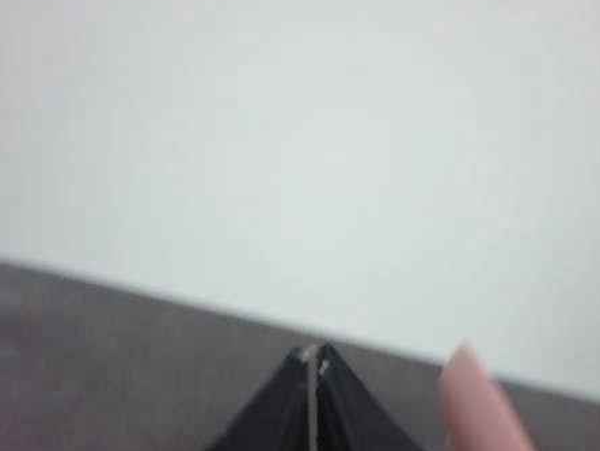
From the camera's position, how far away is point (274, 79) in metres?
0.686

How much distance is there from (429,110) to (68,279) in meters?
0.472

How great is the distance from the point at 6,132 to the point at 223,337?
34.1cm

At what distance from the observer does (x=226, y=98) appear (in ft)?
2.276

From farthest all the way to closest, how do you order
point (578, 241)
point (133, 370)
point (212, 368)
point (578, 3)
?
1. point (578, 241)
2. point (578, 3)
3. point (212, 368)
4. point (133, 370)

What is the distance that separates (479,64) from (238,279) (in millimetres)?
370

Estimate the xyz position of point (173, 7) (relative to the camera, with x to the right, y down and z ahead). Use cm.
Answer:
(-13.7, -23.7, 67.1)

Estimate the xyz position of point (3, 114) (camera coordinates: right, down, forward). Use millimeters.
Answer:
(-336, -126, 708)

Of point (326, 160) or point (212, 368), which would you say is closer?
point (212, 368)

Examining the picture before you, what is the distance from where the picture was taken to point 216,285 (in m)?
0.746

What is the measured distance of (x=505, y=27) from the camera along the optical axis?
65.8 centimetres

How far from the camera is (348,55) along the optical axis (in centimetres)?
67.5

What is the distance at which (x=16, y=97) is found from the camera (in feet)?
2.304

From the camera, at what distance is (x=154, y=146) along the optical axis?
710 mm

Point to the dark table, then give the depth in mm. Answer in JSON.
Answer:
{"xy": [72, 408], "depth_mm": 486}

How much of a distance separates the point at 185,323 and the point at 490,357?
37.2 centimetres

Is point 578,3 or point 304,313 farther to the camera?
point 304,313

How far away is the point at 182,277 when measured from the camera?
29.34 inches
